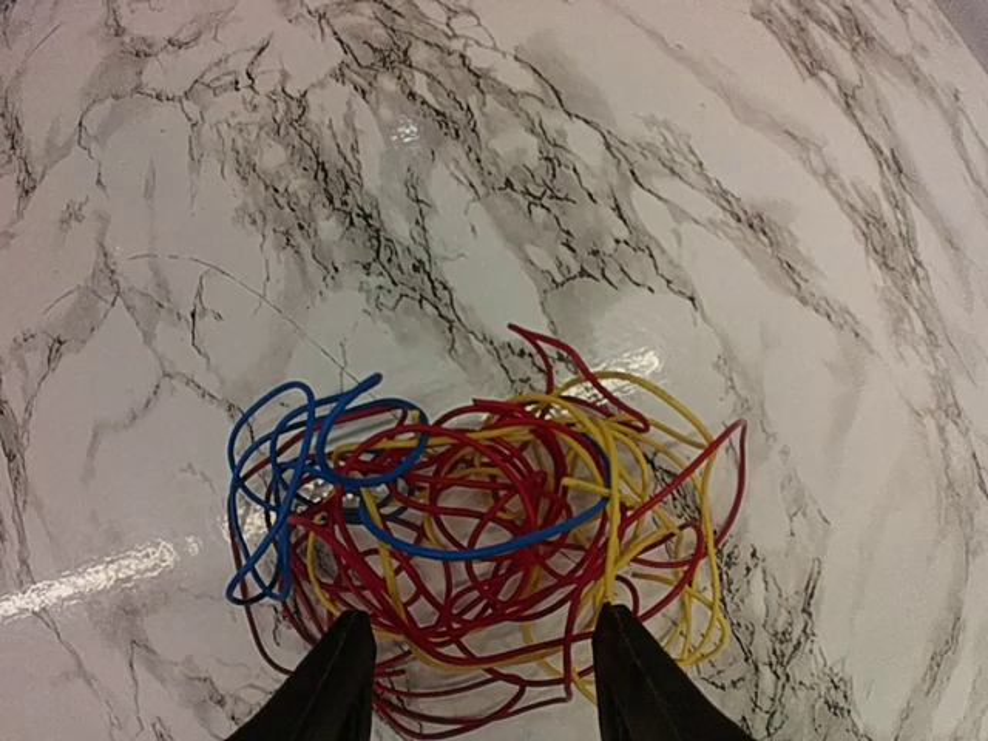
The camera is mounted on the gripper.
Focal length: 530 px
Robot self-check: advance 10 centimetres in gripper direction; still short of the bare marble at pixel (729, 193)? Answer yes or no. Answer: Yes.
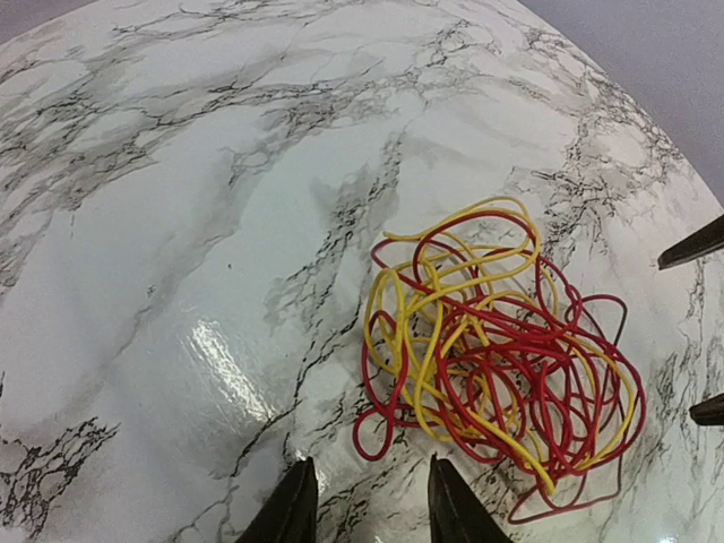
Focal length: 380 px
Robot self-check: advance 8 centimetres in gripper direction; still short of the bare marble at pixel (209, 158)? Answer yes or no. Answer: Yes.
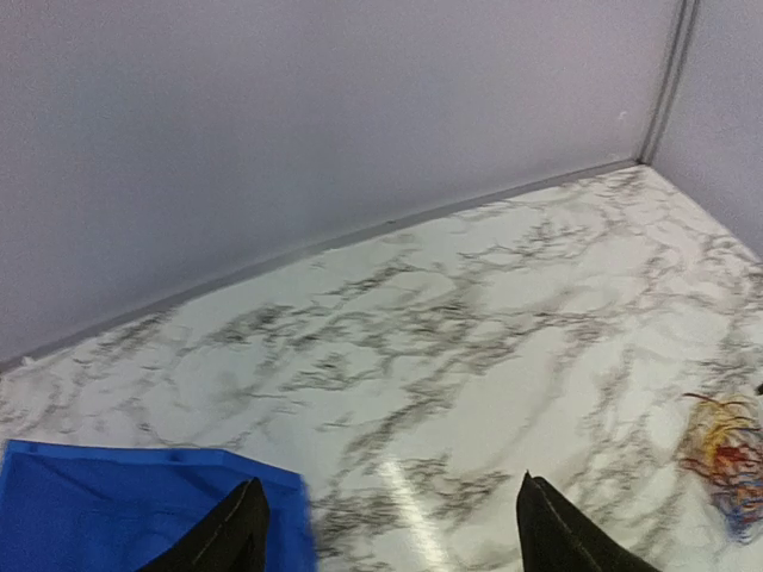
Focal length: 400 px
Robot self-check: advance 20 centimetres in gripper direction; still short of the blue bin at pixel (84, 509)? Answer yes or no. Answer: No.
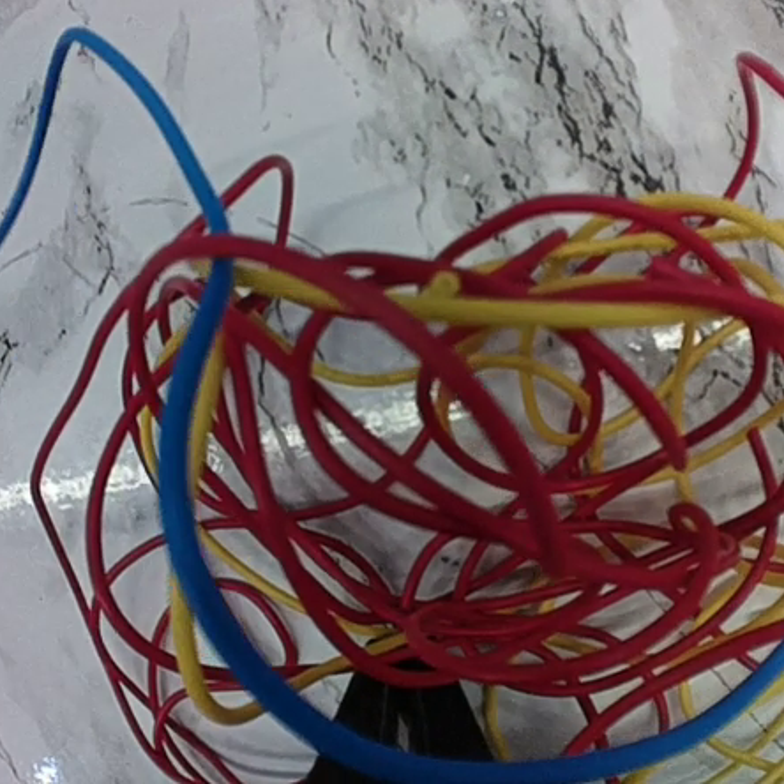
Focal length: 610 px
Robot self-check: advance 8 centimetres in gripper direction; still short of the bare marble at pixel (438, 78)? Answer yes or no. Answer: No.
